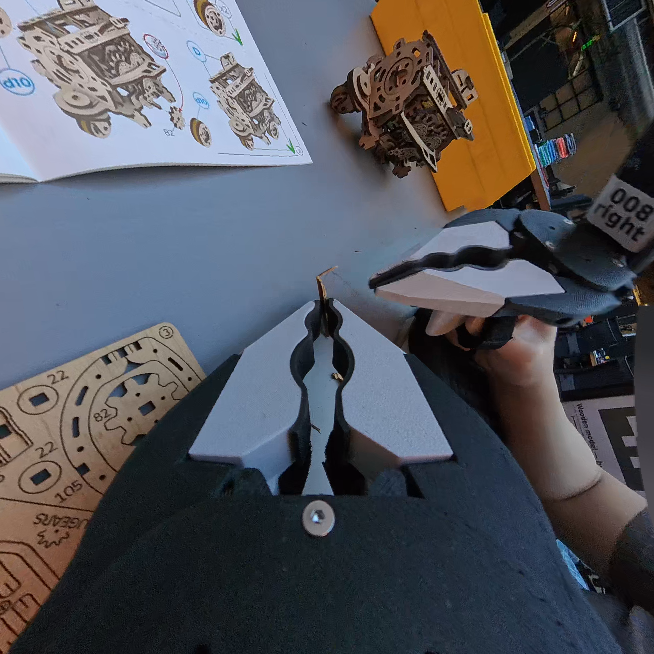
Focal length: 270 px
[request] At what distance from the camera does the laser-cut wooden sheet at [71, 407] appear?
[A] 6 cm [B] 8 cm
[reply] B
[request] Range to the half-built wooden model at [407, 102]?
[A] 21 cm [B] 14 cm [C] 9 cm [D] 6 cm
[reply] A
[request] Quick one: depth of the yellow box at [489, 136]?
[A] 116 cm [B] 61 cm [C] 33 cm [D] 217 cm
[reply] C
[request] Am I right that the spot at [528, 72] is closer to the camera than the spot at [358, 444], or not?
[A] No [B] Yes
[reply] A
[request] In this picture, how far from the camera is the spot at [513, 41]?
[A] 328 cm [B] 476 cm
[reply] B
